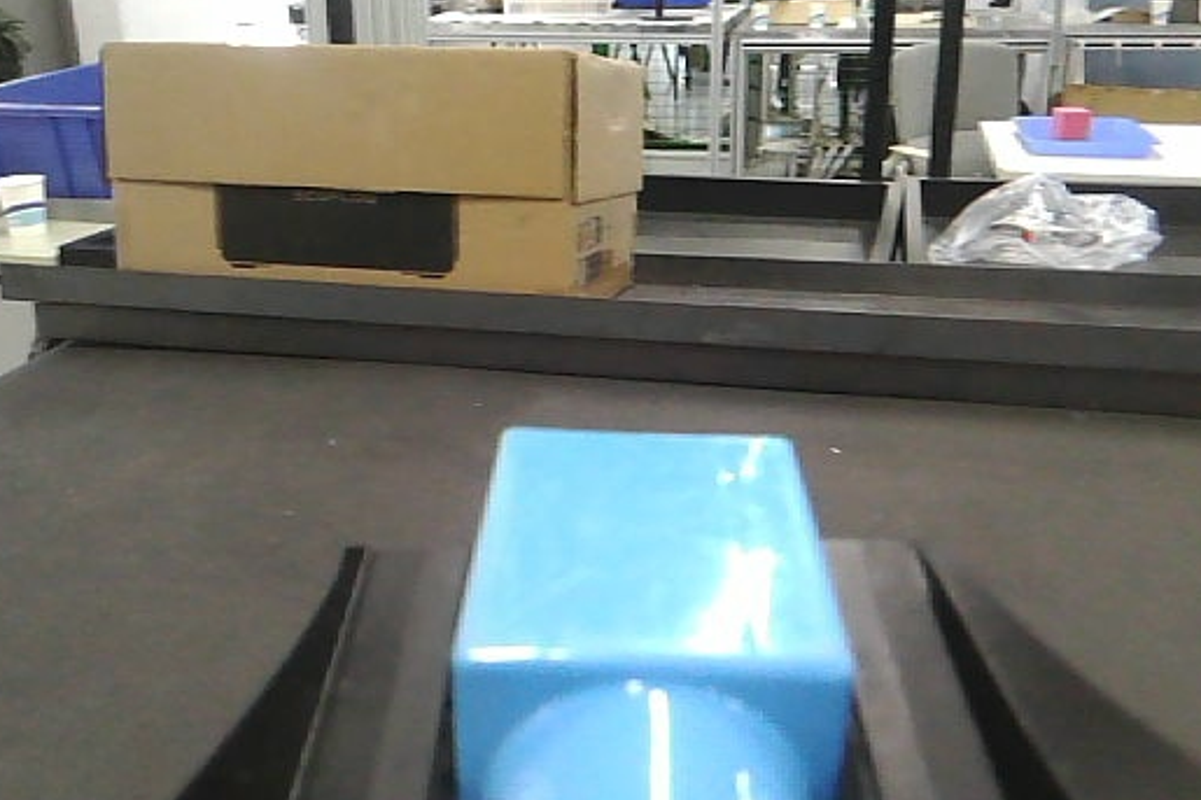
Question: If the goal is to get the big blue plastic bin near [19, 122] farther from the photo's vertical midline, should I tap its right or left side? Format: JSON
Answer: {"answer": "right"}

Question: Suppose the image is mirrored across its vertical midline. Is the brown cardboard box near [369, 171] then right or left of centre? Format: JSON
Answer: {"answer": "right"}

